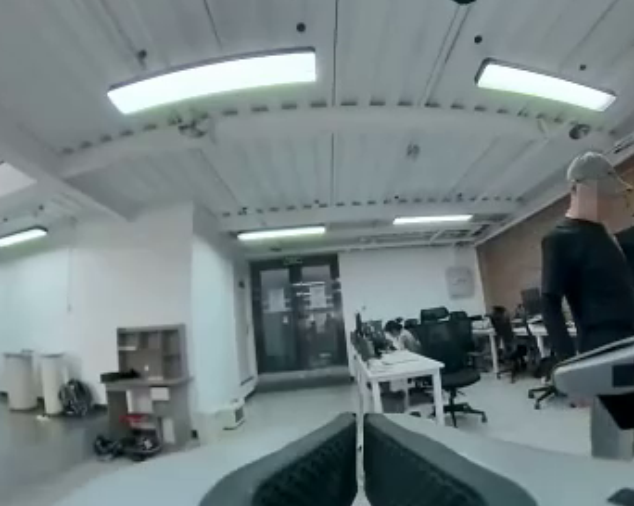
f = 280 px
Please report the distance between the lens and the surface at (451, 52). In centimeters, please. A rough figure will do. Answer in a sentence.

The depth of the surface at (451, 52) is 162 centimeters.

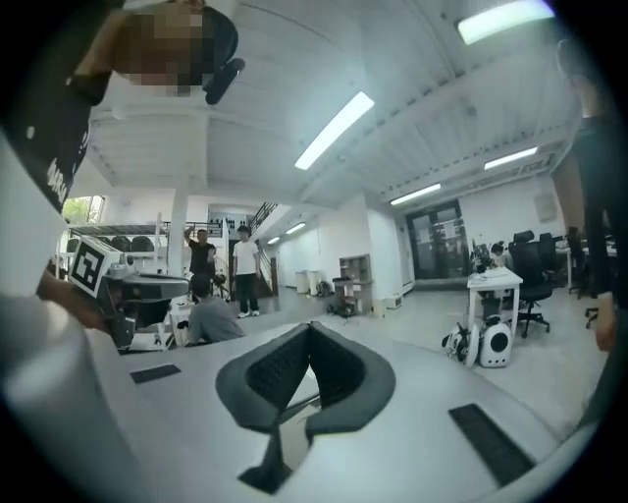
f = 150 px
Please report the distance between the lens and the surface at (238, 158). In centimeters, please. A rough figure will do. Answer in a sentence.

The depth of the surface at (238, 158) is 198 centimeters.

